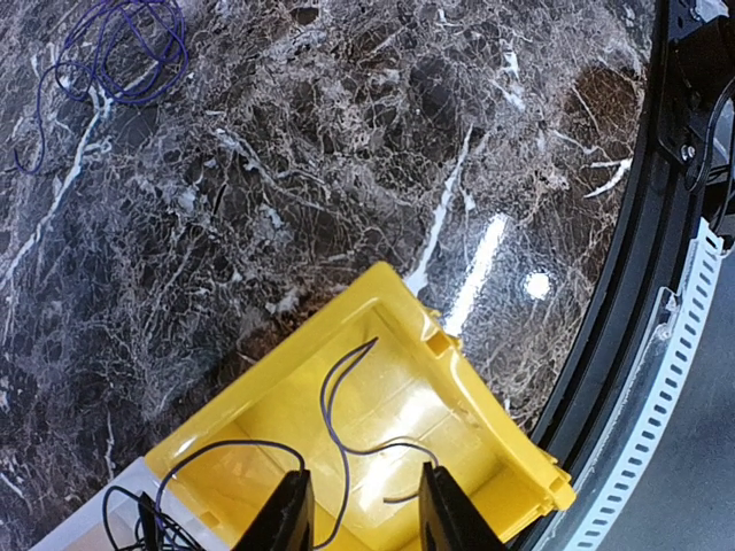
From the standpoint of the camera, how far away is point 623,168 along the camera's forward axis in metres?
0.22

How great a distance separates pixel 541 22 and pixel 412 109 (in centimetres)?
13.0

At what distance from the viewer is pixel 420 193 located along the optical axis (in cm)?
21.1

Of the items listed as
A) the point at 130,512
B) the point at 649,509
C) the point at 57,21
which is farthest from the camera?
the point at 649,509

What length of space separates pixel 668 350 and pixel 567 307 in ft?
0.35

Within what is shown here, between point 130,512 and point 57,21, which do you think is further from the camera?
point 57,21

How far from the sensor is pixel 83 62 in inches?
7.59

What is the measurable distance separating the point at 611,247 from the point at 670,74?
17.1 cm

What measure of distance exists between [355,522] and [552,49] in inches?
13.15

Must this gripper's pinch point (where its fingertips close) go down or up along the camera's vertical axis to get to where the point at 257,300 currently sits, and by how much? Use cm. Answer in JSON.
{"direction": "up", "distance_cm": 4.2}

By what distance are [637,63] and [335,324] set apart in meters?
0.31

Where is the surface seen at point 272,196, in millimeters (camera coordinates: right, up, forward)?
(-45, 43, 205)

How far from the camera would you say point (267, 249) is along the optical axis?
0.20 m

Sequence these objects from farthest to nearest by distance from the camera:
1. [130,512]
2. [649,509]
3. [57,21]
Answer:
1. [649,509]
2. [57,21]
3. [130,512]

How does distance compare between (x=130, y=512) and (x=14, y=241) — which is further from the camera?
(x=14, y=241)

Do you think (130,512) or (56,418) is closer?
(130,512)

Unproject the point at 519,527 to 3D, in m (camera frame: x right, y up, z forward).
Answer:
(0.089, -0.137, 0.173)

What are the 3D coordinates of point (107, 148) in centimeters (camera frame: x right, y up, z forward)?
(-15.1, 7.7, 19.6)

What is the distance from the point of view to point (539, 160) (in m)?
0.22

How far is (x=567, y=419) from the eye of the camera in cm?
22.0

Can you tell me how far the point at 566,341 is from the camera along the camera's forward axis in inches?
8.64

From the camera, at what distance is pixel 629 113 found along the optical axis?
22.4 cm

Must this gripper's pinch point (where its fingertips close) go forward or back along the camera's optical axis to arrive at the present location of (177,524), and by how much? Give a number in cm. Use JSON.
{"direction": "forward", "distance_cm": 3.2}

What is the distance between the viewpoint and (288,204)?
0.21m

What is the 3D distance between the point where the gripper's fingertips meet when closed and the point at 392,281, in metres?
0.07

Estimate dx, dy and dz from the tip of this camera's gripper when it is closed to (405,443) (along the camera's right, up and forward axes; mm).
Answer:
(24, -38, 112)

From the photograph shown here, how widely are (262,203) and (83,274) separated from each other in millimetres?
119
